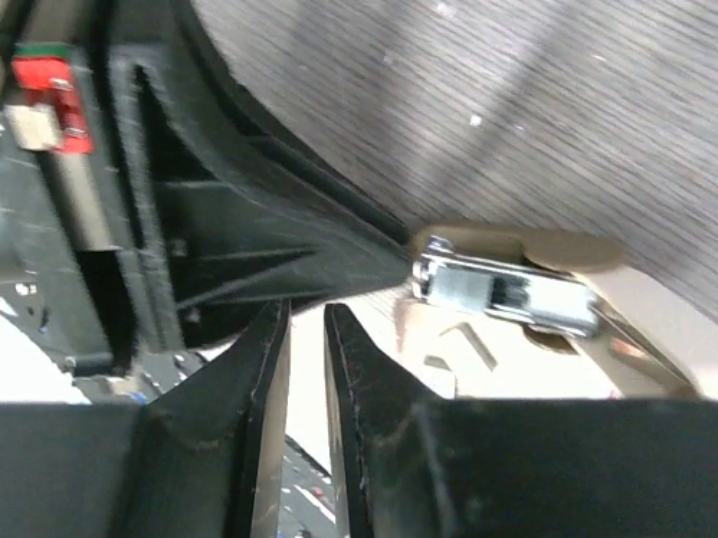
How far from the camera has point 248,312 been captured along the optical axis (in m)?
0.177

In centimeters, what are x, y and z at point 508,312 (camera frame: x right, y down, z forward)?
(4.4, 1.3, 17.0)

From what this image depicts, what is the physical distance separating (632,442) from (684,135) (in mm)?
140

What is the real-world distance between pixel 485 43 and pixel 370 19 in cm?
3.8

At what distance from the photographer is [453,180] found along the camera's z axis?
0.603 ft

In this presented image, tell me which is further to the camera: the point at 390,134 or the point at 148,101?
the point at 390,134

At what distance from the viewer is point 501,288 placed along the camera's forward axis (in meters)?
0.170

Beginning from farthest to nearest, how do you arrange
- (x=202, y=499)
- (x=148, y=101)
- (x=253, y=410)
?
1. (x=148, y=101)
2. (x=253, y=410)
3. (x=202, y=499)

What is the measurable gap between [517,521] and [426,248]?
0.157m

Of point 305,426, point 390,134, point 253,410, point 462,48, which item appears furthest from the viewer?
point 305,426

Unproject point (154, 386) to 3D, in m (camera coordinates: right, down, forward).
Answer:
(-0.115, 0.066, 0.312)

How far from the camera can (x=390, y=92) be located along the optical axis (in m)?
0.183

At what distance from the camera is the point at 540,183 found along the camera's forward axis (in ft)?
0.562

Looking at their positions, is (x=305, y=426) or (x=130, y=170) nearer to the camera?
(x=130, y=170)

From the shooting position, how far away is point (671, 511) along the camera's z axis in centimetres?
3.3

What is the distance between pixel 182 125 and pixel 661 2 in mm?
120

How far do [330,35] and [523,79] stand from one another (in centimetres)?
6.5

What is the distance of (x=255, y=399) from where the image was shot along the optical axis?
8.3 centimetres

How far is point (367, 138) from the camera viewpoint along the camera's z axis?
19.3 cm

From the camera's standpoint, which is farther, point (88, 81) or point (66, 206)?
point (66, 206)

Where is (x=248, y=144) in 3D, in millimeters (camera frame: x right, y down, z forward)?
(-27, -30, 136)

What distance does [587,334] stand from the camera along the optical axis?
0.520ft

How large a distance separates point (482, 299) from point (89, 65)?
124mm
